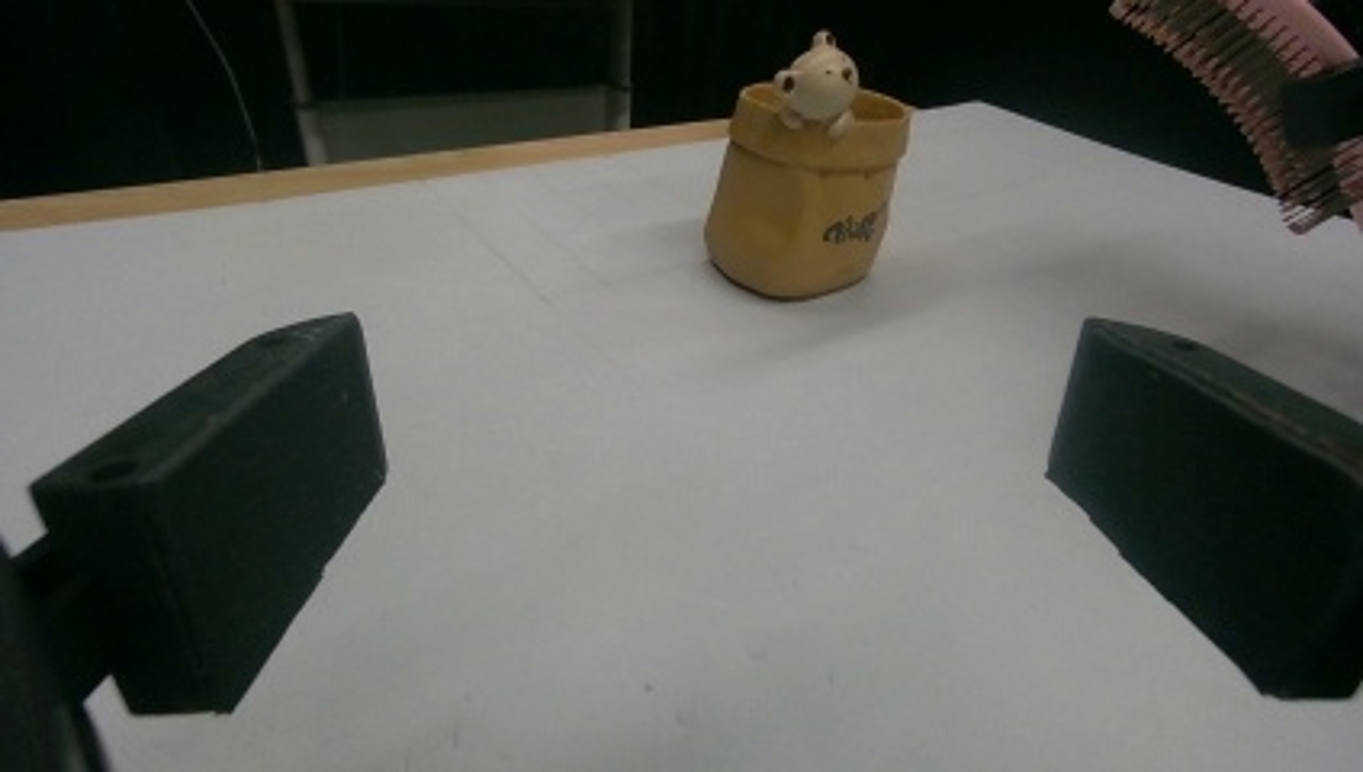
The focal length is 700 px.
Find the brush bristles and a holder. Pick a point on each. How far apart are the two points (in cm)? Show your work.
Brush bristles: at (1248, 75), depth ≈ 23.6 cm
Holder: at (808, 194), depth ≈ 28.3 cm
Offset across the image ≈ 14.5 cm
Depth offset = 28.3 - 23.6 = 4.7 cm
Distance = √(offset across the image² + depth offset²) = √(14.5² + 4.7²) = 15.2 cm
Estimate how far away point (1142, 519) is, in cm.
7.8
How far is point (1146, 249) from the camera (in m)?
0.401
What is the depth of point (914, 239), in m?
0.382
